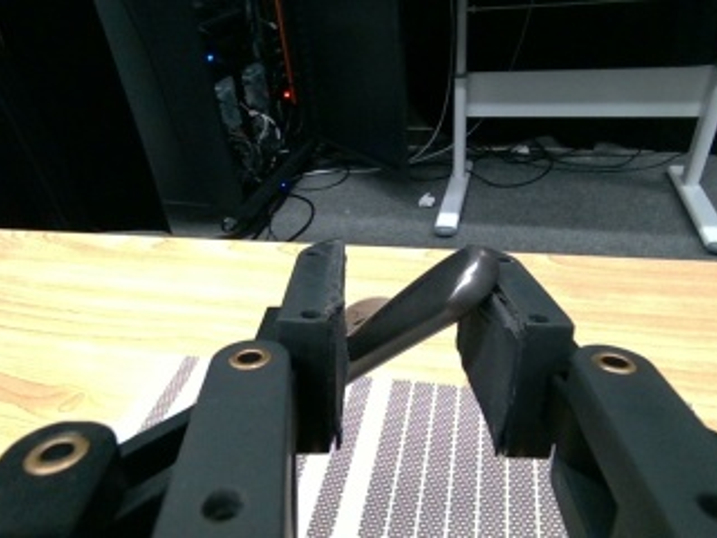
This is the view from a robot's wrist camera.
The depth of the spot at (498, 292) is 8.8 centimeters.
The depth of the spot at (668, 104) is 145.0 centimeters.
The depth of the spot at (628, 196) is 156.9 centimeters.
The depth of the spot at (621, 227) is 144.1 centimeters.
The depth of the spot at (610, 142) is 183.4 centimeters.
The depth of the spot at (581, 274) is 33.3 centimeters.
